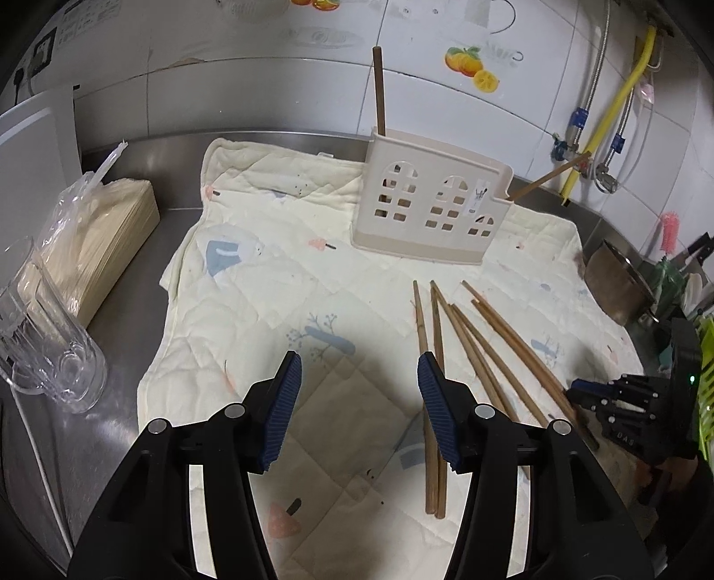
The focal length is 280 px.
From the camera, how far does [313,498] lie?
140 mm

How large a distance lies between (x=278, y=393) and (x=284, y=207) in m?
0.314

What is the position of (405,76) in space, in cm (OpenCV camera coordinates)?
(6.4, -29.8, 29.7)

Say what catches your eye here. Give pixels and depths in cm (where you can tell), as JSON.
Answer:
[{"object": "yellow hose", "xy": [623, 96]}, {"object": "stainless steel counter", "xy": [134, 277], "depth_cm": 24.5}]

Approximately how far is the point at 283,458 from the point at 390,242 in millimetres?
264

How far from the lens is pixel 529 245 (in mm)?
459

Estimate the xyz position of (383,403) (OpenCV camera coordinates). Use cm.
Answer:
(1.9, 9.1, 20.3)

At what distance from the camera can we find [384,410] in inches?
7.82

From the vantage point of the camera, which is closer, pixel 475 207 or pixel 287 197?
pixel 475 207

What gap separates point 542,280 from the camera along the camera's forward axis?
38.8 cm

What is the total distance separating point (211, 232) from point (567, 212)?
67.1 cm

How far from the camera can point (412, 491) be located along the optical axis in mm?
153

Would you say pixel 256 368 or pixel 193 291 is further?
pixel 193 291

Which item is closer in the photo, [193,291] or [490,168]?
[193,291]

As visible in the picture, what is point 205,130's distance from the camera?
0.299 m

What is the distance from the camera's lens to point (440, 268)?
346 mm

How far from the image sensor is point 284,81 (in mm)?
284

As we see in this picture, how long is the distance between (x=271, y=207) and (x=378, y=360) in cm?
24.6
